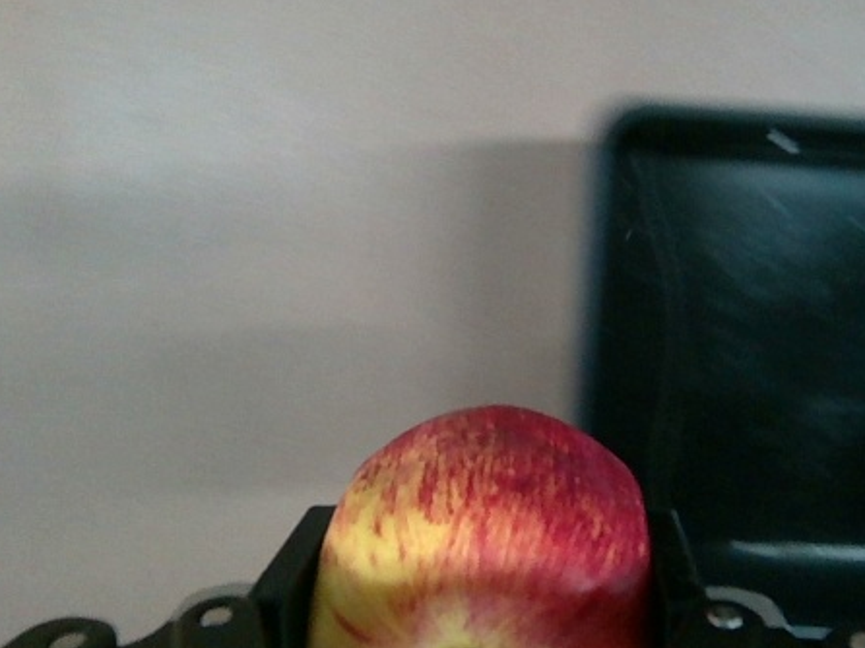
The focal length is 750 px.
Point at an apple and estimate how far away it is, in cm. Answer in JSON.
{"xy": [485, 575], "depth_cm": 12.3}
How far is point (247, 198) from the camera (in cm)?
31.7
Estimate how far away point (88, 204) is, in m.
0.319
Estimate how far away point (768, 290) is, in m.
0.318
